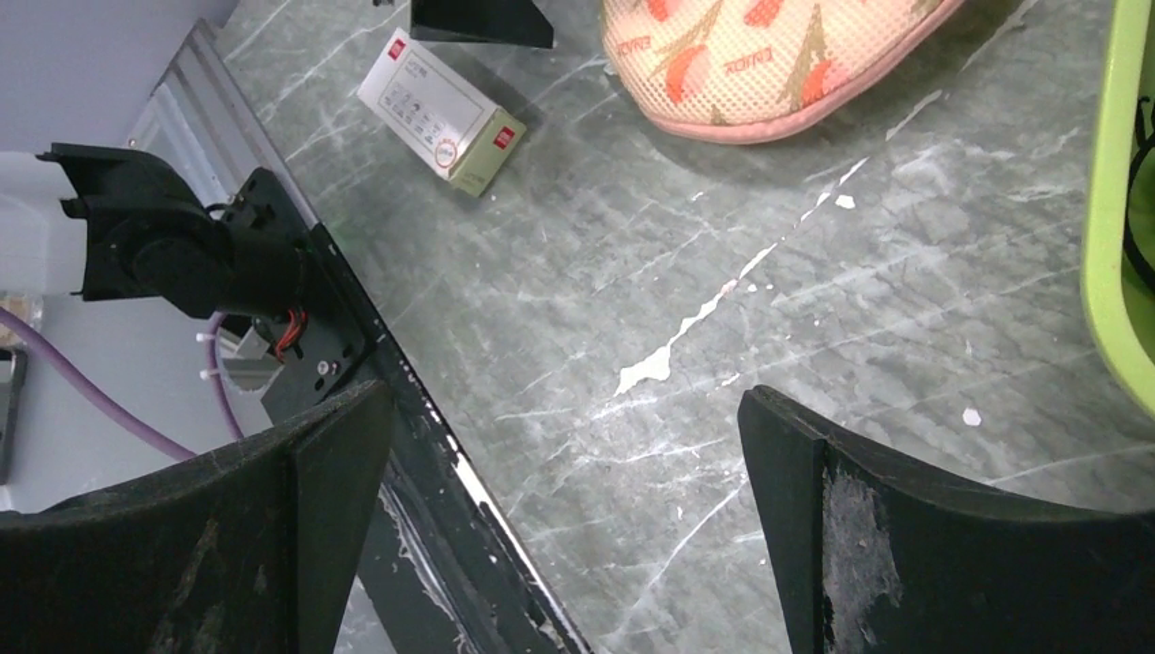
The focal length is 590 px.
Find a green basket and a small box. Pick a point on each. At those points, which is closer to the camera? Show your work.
Green basket: at (1117, 296), depth: about 17.4 cm
Small box: at (459, 130), depth: about 35.0 cm
Depths: 17.4 < 35.0
Closer to the camera: green basket
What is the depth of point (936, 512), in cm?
6.7
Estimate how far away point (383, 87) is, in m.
0.38
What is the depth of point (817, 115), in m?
0.26
